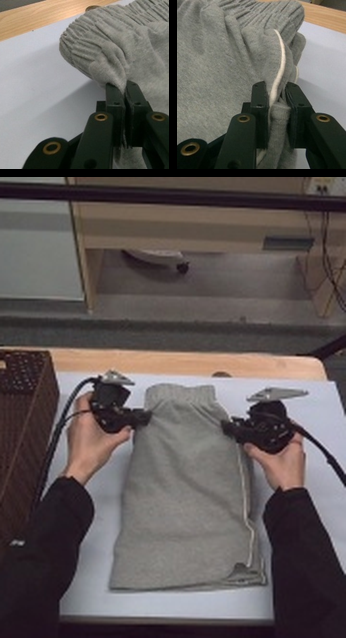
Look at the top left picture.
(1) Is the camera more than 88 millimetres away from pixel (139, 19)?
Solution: Yes
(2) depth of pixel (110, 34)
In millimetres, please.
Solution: ~119 millimetres
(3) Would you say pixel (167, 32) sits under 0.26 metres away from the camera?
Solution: Yes
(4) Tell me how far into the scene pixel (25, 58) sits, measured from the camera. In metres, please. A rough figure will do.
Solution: ~0.22 metres
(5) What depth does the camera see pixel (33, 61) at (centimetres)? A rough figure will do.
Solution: ~22 centimetres
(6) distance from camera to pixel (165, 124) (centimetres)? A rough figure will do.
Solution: ~6 centimetres
